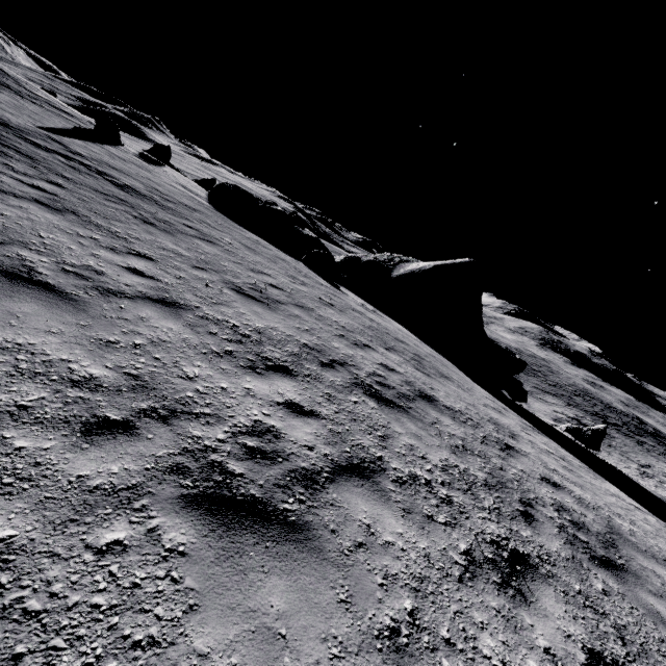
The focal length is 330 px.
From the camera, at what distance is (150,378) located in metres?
3.81

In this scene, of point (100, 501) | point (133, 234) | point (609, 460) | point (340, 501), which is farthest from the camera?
point (609, 460)

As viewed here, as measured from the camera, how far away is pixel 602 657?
11.0 feet

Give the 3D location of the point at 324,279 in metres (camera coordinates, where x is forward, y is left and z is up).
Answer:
(17.02, 0.45, 2.74)

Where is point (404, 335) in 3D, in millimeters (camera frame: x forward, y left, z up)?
(14742, -3156, -115)

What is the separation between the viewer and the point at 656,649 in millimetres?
3838

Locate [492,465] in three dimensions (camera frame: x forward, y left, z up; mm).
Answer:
(6270, -3007, -2498)

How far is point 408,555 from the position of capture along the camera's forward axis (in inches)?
131

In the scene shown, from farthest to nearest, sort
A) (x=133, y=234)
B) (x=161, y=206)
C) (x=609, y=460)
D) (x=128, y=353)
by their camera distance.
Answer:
(x=609, y=460)
(x=161, y=206)
(x=133, y=234)
(x=128, y=353)

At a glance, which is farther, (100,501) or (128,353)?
(128,353)

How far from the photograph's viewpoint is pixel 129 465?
2.75 metres

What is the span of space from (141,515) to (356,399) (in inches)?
157

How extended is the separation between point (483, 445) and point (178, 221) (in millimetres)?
11274

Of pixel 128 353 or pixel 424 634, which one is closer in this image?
pixel 424 634

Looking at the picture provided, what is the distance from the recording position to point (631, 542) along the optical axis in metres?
6.18

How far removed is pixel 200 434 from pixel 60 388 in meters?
1.33

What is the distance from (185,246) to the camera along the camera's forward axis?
920 centimetres

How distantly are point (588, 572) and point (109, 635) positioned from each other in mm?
5733

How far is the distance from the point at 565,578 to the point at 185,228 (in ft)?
39.9

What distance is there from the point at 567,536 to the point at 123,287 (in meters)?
8.12

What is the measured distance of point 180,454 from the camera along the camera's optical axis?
3090 mm

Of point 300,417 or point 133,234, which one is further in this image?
point 133,234

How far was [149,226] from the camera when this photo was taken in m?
9.20
